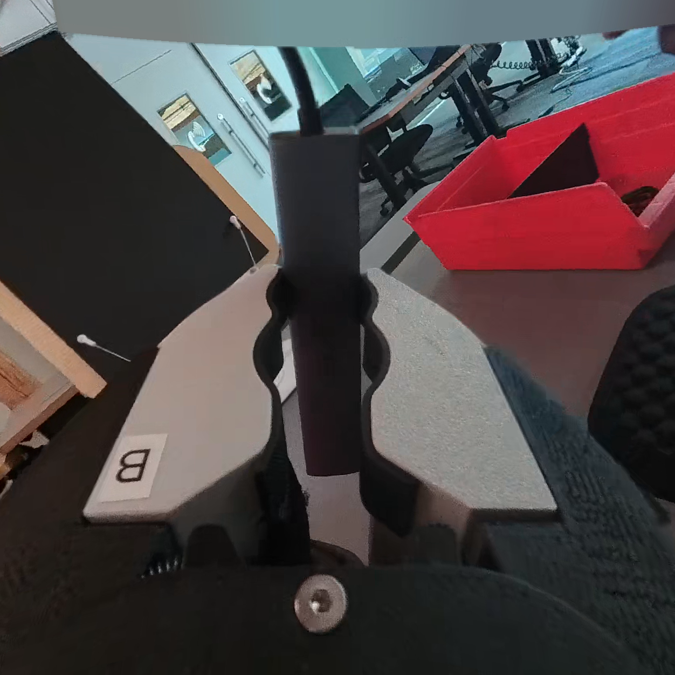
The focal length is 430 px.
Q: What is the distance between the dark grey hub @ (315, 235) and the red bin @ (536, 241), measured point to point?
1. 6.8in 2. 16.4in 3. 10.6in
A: 2
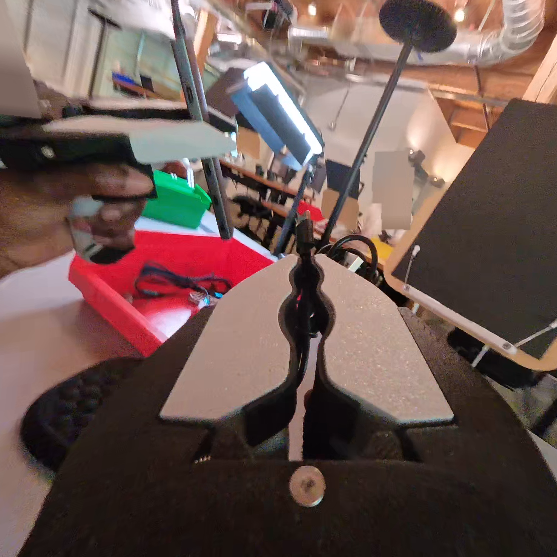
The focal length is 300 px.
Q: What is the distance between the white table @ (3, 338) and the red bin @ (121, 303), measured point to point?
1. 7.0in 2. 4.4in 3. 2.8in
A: 2
